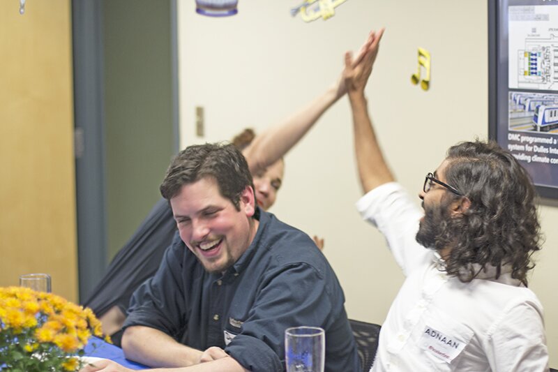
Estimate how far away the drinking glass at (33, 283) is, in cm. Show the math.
Opposite edges: (19, 282), (51, 282)
Actual size ≈ 7.4 cm
Apparent size = 51 − 19 = 32 px
Focal length ≈ 1680 px
Distance from the camera = focal length × actual size / apparent size = 1680 × 7.4 / 32 = 388.5 cm
